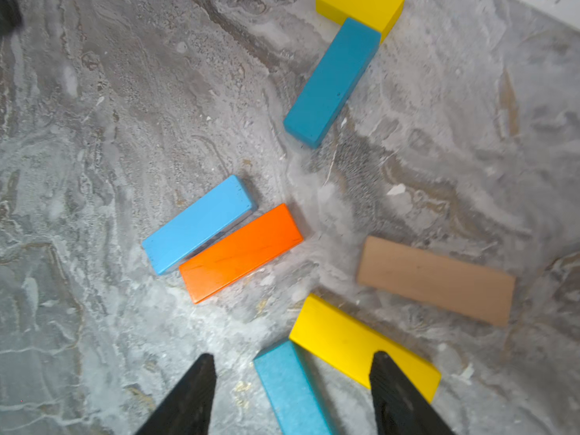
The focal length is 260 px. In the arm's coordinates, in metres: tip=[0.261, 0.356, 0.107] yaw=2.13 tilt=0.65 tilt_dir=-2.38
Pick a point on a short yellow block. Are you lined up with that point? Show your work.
Short yellow block: pixel (327, 332)
Spot straight below the gripper: (316, 323)
Offset right in the picture ≈ 0.008 m
Offset up in the picture ≈ -0.005 m
Picture right, in the arm's axes = (cos(yaw), sin(yaw)) = (cos(2.13), sin(2.13)) = (-0.531, 0.848)
Picture up, in the arm's axes = (-sin(yaw), cos(yaw)) = (-0.848, -0.531)
Move = offset right × picture right + offset up × picture up = 0.008 × (-0.531, 0.848) + (-0.005) × (-0.848, -0.531) = (0.000, 0.009) m
Target = tip + move = (0.261, 0.356) + (0.000, 0.009) = (0.261, 0.365) m
Distance to move = √(0.000² + 0.009²) = 0.009 m
Lined up (within 0.02 m)? 0.009 < 0.02, so yes
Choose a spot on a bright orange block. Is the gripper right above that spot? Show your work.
Bright orange block: pixel (269, 236)
Spot straight below the gripper: (316, 323)
Offset right in the picture ≈ -0.033 m
Offset up in the picture ≈ 0.053 m
Picture right, in the arm's axes = (cos(yaw), sin(yaw)) = (cos(2.13), sin(2.13)) = (-0.531, 0.848)
Picture up, in the arm's axes = (-sin(yaw), cos(yaw)) = (-0.848, -0.531)
Move = offset right × picture right + offset up × picture up = -0.033 × (-0.531, 0.848) + 0.053 × (-0.848, -0.531) = (-0.027, -0.056) m
Target = tip + move = (0.261, 0.356) + (-0.027, -0.056) = (0.234, 0.300) m
Distance to move = √((-0.027)² + (-0.056)²) = 0.062 m
Lined up (within 0.02 m)? 0.062 ≥ 0.02, so no
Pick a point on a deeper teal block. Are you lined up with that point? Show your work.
Deeper teal block: pixel (335, 77)
Spot straight below the gripper: (316, 323)
Offset right in the picture ≈ 0.016 m
Offset up in the picture ≈ 0.162 m
Picture right, in the arm's axes = (cos(yaw), sin(yaw)) = (cos(2.13), sin(2.13)) = (-0.531, 0.848)
Picture up, in the arm's axes = (-sin(yaw), cos(yaw)) = (-0.848, -0.531)
Move = offset right × picture right + offset up × picture up = 0.016 × (-0.531, 0.848) + 0.162 × (-0.848, -0.531) = (-0.146, -0.072) m
Target = tip + move = (0.261, 0.356) + (-0.146, -0.072) = (0.115, 0.284) m
Distance to move = √((-0.146)² + (-0.072)²) = 0.163 m
Lined up (within 0.02 m)? 0.163 ≥ 0.02, so no
